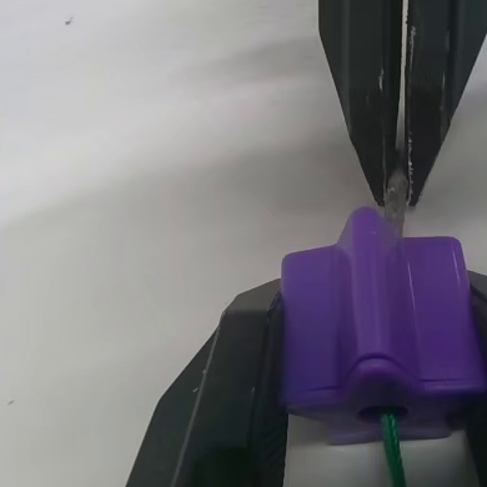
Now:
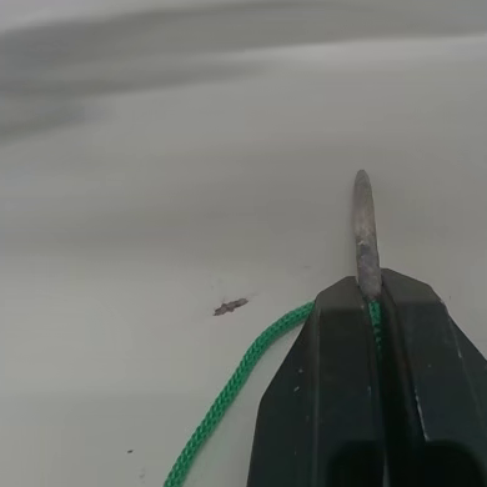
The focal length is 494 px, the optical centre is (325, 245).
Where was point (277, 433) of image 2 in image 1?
on the gripper
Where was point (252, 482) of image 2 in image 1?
on the gripper
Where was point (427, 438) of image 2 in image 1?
on the gripper
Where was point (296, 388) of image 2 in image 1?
on the gripper
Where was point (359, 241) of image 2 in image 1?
moved
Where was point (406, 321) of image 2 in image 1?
on the gripper
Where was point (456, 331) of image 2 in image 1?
on the gripper
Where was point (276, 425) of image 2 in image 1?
on the gripper
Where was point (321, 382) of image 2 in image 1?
on the gripper
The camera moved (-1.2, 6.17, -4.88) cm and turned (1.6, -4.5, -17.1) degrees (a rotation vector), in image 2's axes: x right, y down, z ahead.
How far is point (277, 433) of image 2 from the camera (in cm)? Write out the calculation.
Same point in image 1: it moves with the camera, so can't triangulate
Depth by eye ~ 6.2 cm
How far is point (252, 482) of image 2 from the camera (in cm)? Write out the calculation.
Same point in image 1: it moves with the camera, so can't triangulate
Depth by eye ~ 5.9 cm
